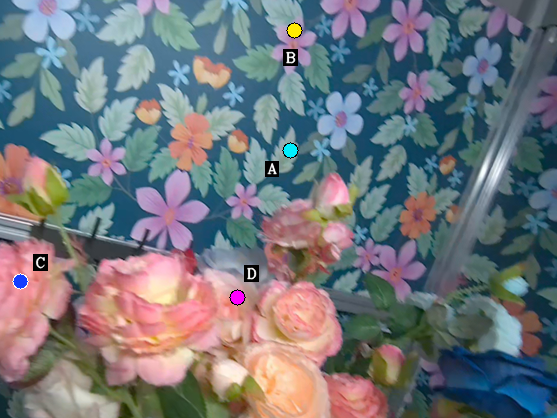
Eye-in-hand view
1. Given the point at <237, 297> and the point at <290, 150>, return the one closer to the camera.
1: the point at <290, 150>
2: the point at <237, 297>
2: the point at <237, 297>
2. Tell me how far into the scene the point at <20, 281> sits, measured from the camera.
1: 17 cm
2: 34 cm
1: 17 cm
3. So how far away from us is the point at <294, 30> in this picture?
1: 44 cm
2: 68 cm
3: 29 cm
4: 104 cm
2: 68 cm
